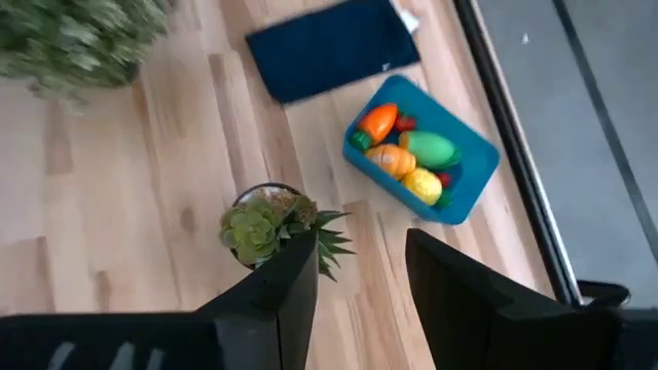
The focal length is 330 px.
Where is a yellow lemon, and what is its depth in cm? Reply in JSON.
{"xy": [422, 185], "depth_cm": 43.2}
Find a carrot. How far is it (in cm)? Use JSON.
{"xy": [379, 121], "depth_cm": 45.4}
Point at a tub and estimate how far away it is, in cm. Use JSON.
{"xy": [472, 177], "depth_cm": 46.9}
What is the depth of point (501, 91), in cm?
52.4
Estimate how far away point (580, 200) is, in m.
1.57
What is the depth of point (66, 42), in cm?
28.0
